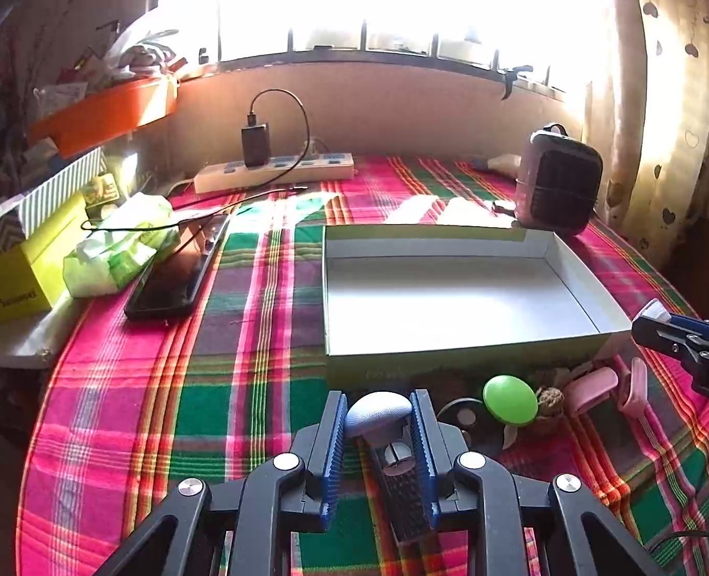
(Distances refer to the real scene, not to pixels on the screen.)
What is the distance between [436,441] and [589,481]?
0.144m

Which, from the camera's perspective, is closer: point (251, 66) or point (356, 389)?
point (356, 389)

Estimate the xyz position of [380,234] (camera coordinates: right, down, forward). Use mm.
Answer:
(22, -48, 281)

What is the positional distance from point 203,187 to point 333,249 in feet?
0.985

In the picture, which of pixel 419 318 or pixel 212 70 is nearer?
pixel 419 318

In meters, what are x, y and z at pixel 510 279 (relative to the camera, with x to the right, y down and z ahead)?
(0.145, -0.010, 0.275)

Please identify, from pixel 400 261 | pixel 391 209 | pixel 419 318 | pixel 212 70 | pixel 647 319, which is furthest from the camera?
pixel 212 70

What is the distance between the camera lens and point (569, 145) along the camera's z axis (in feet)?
0.969

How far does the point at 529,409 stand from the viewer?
0.140 meters

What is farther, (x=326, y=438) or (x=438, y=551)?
(x=438, y=551)

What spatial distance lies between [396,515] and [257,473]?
0.078 meters

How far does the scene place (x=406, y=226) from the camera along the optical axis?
0.278 meters

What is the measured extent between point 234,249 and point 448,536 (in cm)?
30.2

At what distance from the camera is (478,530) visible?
4.6 centimetres

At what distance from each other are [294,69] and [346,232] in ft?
1.410

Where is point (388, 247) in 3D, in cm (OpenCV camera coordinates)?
(3.0, -3.7, 28.8)

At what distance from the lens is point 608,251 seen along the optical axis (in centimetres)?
35.2

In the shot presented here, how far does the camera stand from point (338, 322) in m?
0.228

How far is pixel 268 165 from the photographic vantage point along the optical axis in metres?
0.462

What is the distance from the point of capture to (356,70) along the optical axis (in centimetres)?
49.7

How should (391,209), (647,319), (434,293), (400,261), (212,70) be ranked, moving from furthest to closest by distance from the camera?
(212,70), (391,209), (400,261), (434,293), (647,319)

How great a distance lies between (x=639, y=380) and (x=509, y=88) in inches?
24.35

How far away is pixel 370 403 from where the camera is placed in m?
0.103
